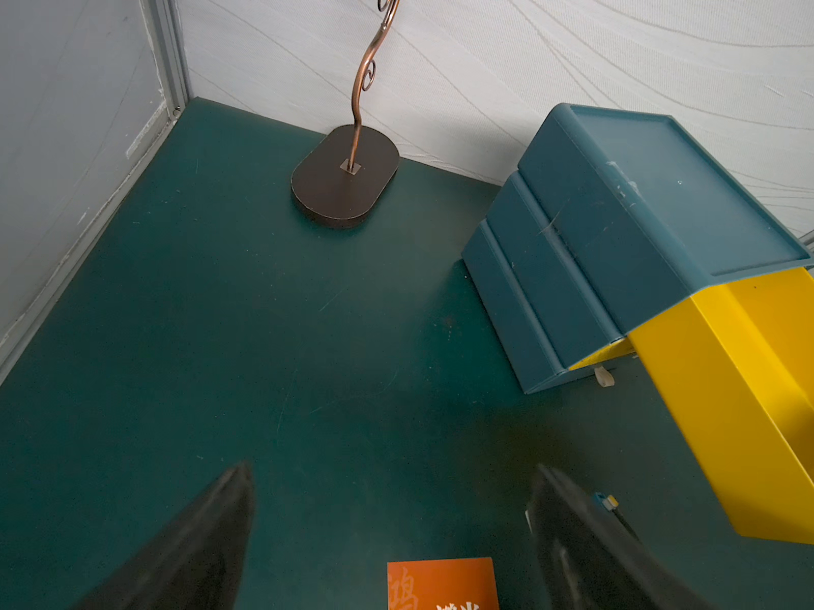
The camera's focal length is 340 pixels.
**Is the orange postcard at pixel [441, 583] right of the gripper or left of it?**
right

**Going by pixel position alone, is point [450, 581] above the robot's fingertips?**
no

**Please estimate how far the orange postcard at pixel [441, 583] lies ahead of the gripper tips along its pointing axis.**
0.098 m

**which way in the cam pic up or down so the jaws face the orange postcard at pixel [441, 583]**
down

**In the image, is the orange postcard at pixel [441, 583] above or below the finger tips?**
below

